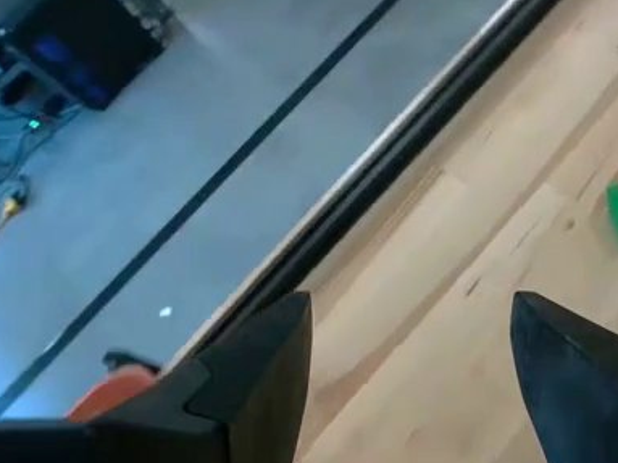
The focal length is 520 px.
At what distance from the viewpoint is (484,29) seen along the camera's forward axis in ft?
1.34

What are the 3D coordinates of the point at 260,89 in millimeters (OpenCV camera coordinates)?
(-185, -559, 2091)

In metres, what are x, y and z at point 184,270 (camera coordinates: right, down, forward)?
(-0.407, 0.129, 1.801)

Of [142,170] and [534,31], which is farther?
[142,170]

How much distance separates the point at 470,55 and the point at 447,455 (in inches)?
11.41

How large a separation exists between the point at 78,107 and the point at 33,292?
1056mm

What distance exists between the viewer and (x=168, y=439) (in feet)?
0.15

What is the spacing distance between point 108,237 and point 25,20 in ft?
3.43

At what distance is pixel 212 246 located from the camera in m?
1.79

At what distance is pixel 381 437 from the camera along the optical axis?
0.31m

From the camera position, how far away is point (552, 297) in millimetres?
296

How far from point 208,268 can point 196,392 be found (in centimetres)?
170.9

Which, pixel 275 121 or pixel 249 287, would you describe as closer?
pixel 249 287

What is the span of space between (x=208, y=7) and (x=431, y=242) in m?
2.63

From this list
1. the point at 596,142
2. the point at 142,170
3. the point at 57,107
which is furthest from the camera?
the point at 57,107

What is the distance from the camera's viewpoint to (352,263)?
383mm

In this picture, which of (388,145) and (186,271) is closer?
(388,145)

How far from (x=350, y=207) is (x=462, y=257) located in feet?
0.31

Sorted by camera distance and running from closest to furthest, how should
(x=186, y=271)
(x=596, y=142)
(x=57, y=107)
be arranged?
(x=596, y=142)
(x=186, y=271)
(x=57, y=107)

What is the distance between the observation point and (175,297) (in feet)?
5.78

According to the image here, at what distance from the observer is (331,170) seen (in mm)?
1672

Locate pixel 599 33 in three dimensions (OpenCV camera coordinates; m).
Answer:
(0.218, -0.150, 0.368)

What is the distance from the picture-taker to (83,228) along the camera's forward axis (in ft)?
7.34
